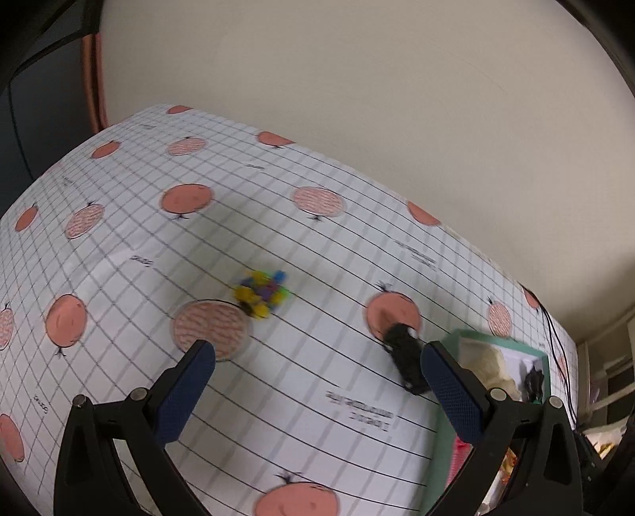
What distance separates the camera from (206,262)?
230 millimetres

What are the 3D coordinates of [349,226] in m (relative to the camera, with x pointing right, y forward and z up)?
(0.042, 0.305, 0.060)

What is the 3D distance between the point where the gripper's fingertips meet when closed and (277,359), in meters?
0.09

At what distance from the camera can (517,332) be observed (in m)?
0.28

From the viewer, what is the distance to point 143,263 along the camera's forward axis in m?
0.21

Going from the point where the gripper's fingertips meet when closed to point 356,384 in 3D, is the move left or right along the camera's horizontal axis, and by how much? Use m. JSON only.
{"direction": "right", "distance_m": 0.036}

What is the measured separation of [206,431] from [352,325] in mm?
165

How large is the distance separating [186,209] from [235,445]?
258 millimetres

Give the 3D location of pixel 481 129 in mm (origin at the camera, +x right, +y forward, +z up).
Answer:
(260, 269, 226)

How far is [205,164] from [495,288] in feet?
1.61

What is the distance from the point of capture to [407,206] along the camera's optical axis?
36.2 centimetres

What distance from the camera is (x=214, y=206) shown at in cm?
27.2

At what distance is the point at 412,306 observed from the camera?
261mm

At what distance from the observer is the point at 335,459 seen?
6.26 inches

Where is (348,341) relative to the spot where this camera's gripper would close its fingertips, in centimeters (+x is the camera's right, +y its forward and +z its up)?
(3.1, 9.1, -2.9)

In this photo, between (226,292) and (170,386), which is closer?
(170,386)

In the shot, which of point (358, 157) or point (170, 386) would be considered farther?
point (358, 157)

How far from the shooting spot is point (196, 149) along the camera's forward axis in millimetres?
332

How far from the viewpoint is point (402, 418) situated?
189 mm

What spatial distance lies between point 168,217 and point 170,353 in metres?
0.16

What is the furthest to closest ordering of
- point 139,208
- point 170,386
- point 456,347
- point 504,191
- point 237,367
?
point 504,191 → point 139,208 → point 456,347 → point 237,367 → point 170,386

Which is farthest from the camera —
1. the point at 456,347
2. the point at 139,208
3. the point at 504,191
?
the point at 504,191

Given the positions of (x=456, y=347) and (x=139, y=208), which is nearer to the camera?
(x=456, y=347)

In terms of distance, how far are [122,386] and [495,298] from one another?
48.3 centimetres

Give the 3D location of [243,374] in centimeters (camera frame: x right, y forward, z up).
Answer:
(-6.1, 18.3, -8.4)

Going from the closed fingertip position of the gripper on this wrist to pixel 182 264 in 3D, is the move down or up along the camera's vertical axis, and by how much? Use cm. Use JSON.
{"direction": "up", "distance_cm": 4.4}

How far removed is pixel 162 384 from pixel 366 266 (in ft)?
0.79
